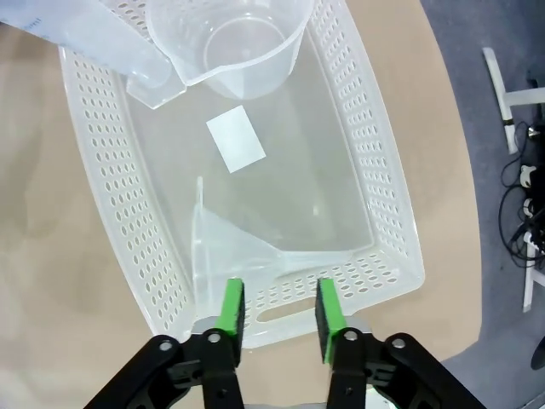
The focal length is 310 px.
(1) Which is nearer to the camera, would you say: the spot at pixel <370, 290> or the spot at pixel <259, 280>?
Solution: spot at pixel <370, 290>
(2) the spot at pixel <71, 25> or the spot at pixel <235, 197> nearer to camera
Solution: spot at pixel <71, 25>
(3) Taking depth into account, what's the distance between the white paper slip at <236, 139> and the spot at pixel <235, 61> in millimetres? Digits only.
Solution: 71
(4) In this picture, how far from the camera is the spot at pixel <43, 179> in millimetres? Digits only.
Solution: 271
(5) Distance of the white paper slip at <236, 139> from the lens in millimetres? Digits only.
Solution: 266
